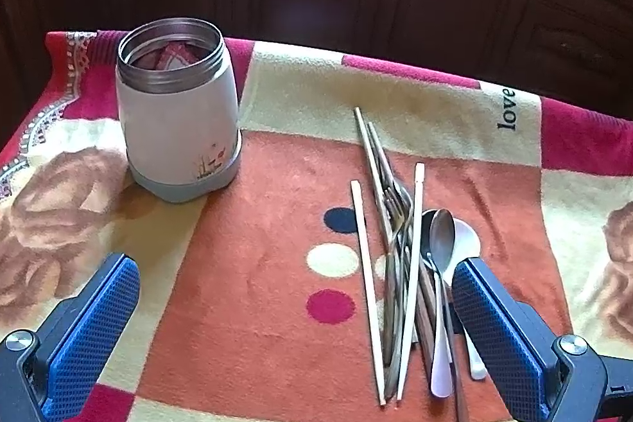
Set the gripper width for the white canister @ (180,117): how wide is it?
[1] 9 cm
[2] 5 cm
[1]
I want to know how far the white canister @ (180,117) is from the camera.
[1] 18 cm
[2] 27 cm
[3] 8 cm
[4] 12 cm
[2]
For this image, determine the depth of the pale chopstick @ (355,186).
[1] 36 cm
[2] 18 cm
[1]
